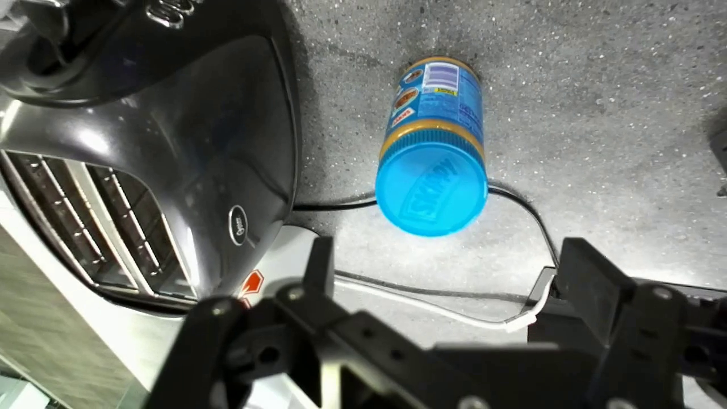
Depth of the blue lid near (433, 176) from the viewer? 26.7 cm
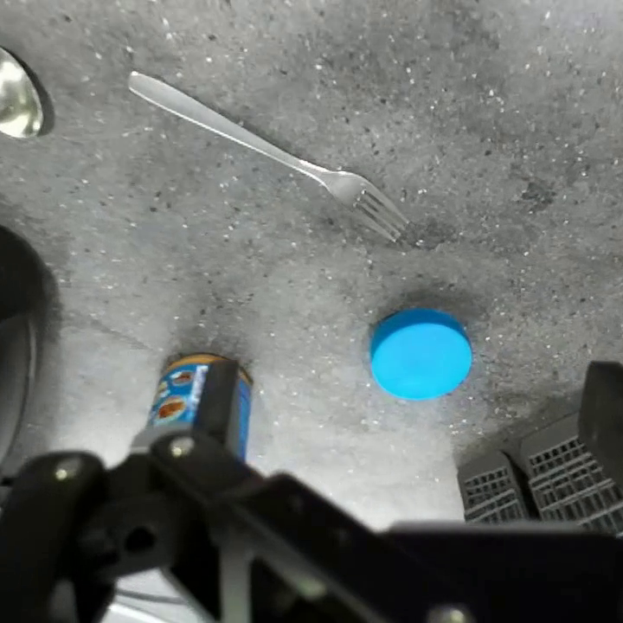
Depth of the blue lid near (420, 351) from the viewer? 44.9 cm
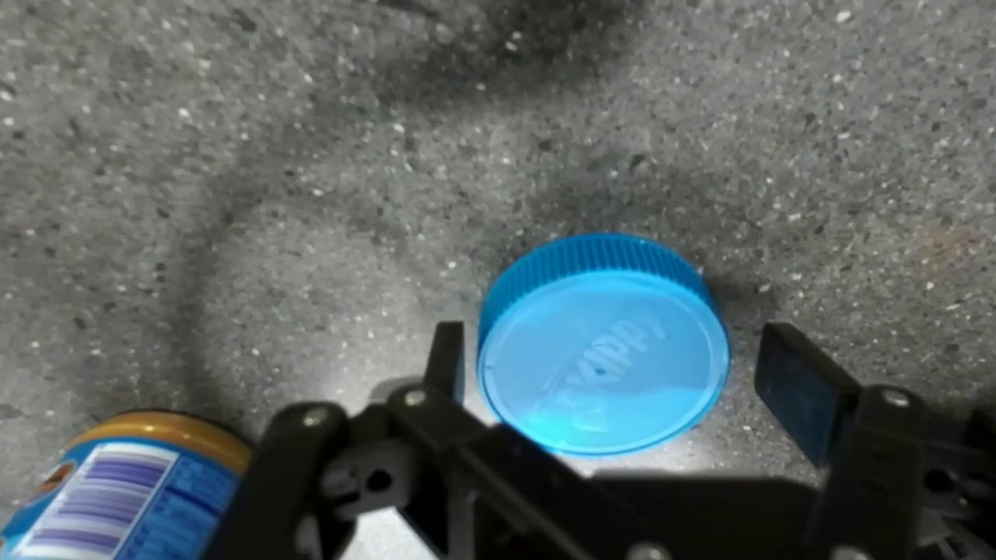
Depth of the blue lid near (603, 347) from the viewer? 14.9 cm
